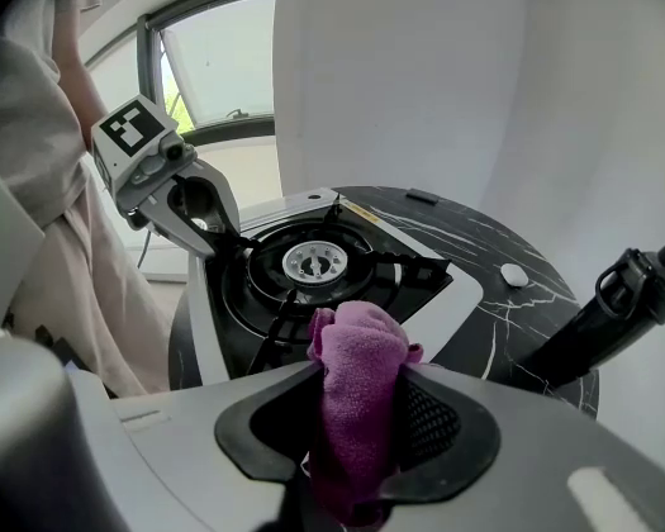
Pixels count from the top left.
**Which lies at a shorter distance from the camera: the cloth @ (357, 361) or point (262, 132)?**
the cloth @ (357, 361)

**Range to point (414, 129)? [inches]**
26.4 inches

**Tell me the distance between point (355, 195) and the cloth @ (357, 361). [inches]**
21.3 inches

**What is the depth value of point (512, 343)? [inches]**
7.4 inches

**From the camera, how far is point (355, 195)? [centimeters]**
55.6 centimeters

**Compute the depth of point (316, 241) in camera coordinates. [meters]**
0.228 meters

